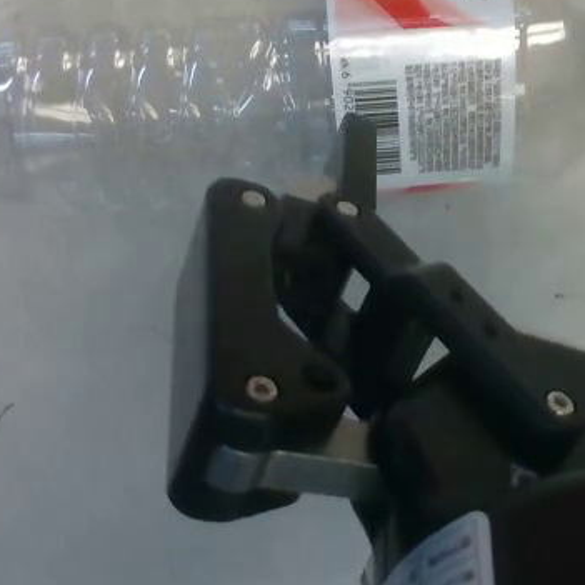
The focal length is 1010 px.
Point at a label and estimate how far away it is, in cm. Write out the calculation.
Pixel: (424, 70)
Opposite edges: (332, 75), (517, 60)
Span in pixels = sqrt((517 - 332)^2 + (75 - 60)^2) = 186 px
Real span ≈ 4.8 cm
Depth = focal length * real span / span in pixels = 1010 * 4.8 / 186 = 26.1 cm
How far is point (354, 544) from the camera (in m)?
0.47
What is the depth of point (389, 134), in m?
0.27
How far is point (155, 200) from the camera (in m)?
0.35
